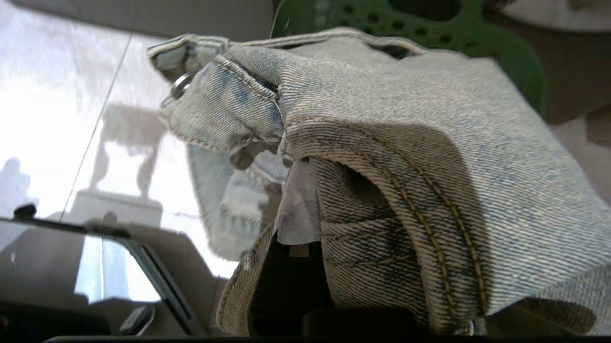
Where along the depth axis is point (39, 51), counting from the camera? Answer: ~68.8 cm
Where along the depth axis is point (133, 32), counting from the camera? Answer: ~70.6 cm
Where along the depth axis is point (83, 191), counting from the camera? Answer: ~63.0 cm
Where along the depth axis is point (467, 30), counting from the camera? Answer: ~45.1 cm
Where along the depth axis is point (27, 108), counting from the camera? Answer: ~65.8 cm
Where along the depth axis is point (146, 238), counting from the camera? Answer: ~62.1 cm
